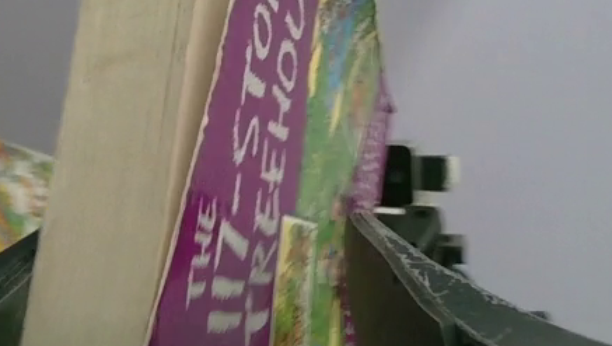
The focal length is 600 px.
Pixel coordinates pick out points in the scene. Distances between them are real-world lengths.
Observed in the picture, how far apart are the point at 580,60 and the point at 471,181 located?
0.646 ft

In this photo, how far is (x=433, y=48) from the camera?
0.79 metres

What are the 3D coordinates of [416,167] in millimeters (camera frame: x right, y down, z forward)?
(69, -4, 390)

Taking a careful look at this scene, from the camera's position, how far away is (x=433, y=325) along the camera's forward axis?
85 millimetres

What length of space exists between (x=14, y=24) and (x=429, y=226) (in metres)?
0.57

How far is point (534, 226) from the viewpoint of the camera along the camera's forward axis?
2.357ft

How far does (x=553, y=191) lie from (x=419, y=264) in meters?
0.66

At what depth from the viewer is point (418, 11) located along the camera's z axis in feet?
2.64

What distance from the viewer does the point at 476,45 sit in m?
0.78

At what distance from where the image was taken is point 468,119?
2.502 feet

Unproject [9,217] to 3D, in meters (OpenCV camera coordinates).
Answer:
(-0.153, 0.023, 0.299)

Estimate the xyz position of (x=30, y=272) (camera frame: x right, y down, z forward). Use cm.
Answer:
(-4.6, 1.7, 9.8)

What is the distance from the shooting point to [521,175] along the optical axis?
734mm

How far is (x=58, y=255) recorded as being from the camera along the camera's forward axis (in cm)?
9.0

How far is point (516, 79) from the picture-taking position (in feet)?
2.49

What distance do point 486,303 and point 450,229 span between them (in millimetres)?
659

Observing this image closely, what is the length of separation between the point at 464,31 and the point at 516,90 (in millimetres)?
101
